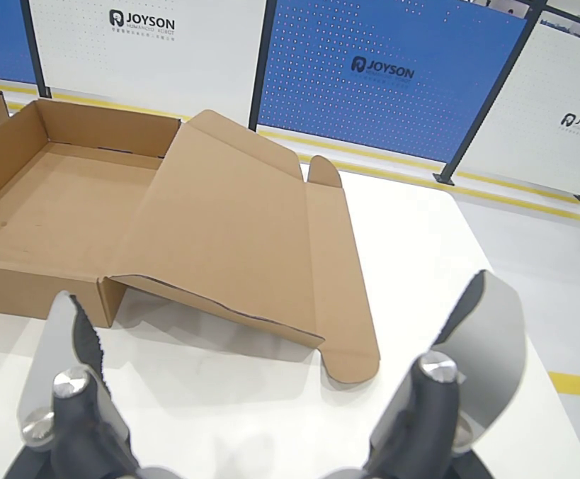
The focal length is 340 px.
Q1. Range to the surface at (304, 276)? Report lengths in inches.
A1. 14.8 inches.

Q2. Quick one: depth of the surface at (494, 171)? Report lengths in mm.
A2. 2572 millimetres.

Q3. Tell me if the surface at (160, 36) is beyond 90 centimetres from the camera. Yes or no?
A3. Yes.

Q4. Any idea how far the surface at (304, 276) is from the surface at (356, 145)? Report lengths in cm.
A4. 232.0 centimetres.

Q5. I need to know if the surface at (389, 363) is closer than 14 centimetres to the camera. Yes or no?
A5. No.

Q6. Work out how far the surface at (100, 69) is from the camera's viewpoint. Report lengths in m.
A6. 2.224 metres.

